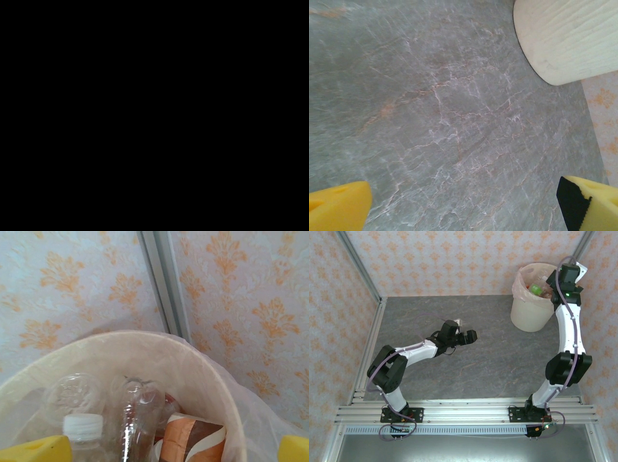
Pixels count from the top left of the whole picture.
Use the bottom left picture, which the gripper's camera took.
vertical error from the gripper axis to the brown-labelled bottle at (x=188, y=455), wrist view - down 84 millimetres
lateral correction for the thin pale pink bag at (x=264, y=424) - right
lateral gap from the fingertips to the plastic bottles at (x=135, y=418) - left 46 millimetres
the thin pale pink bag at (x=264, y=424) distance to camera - 177 millimetres
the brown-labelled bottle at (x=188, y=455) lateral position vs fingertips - right 13 millimetres
